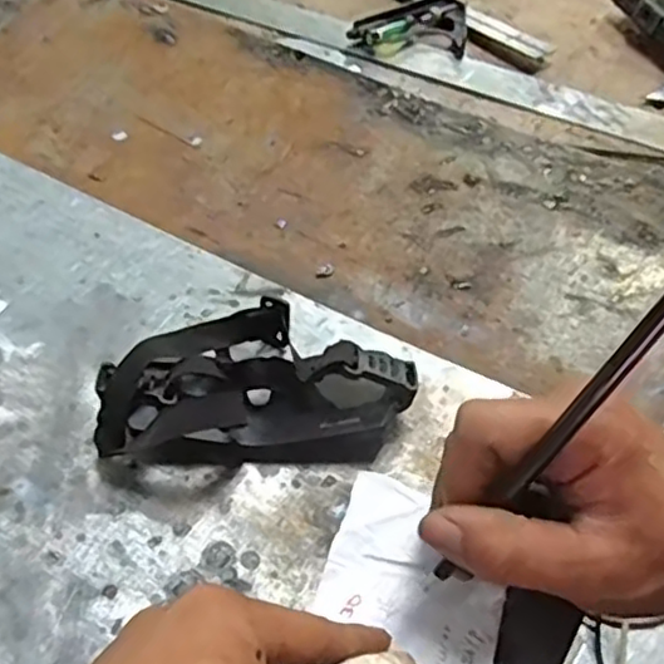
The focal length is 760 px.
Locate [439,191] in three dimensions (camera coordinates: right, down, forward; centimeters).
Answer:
(6.6, -8.5, 49.1)

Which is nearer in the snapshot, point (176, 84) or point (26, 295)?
point (26, 295)

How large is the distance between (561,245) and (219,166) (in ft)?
0.72

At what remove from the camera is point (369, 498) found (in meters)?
0.33

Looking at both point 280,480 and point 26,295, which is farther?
point 26,295

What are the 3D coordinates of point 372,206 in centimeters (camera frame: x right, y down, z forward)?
(2.4, -7.5, 48.2)

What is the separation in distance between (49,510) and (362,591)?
14.2 cm

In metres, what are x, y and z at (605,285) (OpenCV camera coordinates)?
(0.152, -0.024, 0.440)

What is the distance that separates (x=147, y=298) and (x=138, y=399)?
0.293ft

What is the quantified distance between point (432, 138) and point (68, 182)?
0.775ft

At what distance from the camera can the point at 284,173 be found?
1.644ft

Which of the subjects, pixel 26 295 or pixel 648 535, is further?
pixel 26 295

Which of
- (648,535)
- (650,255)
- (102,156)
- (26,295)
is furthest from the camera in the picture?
(102,156)

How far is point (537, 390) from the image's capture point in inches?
15.19

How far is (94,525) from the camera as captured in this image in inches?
12.72

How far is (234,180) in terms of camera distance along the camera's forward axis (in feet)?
1.64

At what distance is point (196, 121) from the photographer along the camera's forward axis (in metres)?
0.54

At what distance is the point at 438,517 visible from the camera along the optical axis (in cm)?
26.5

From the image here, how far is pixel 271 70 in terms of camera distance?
564 millimetres

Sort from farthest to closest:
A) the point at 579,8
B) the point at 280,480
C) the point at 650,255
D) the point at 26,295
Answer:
the point at 579,8, the point at 650,255, the point at 26,295, the point at 280,480

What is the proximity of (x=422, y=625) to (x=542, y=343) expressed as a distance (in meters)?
0.17

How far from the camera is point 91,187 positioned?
1.600ft

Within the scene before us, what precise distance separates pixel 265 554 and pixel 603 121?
0.40m
